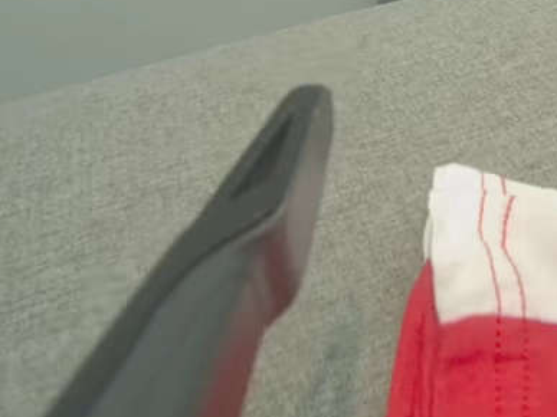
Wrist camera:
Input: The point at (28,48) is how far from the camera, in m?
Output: Roughly 0.510 metres.
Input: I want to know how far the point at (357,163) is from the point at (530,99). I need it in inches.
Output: They're about 2.3 inches apart.
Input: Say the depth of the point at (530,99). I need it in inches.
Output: Roughly 8.0 inches.
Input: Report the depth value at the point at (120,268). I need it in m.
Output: Roughly 0.189 metres from the viewpoint.
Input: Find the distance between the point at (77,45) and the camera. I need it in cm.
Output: I'd say 51.7 centimetres.
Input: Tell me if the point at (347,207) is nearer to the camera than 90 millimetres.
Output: no
